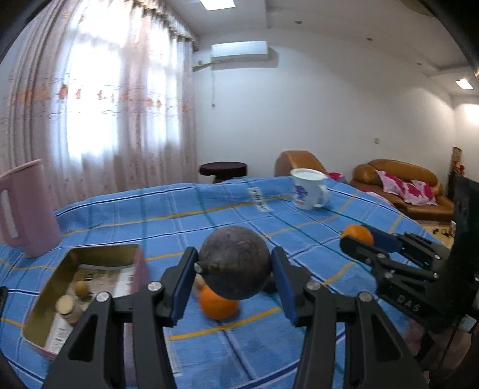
Dragging both straight at the camera, does the white mug reach it after the orange at (217, 304)?

Yes

Of the left or right border of the picture, which does the open pink box at (90, 287) sit away from?

Right

Which object has less sideways clearance from the picture's left border, the dark purple round fruit at (235, 266) or the white mug?

The dark purple round fruit

If the white mug should be pushed away from the orange at (217, 304), do the fingers go on its right or left side in the camera image?

Left

If they were matching objects, which would take up fewer pixels in this wrist-camera shot, the orange at (217, 304) or the dark purple round fruit at (235, 266)?

The orange

Using a depth slice that isolates whichever of the dark purple round fruit at (235, 266) and the white mug is nearer, would the slice contain the white mug?

No

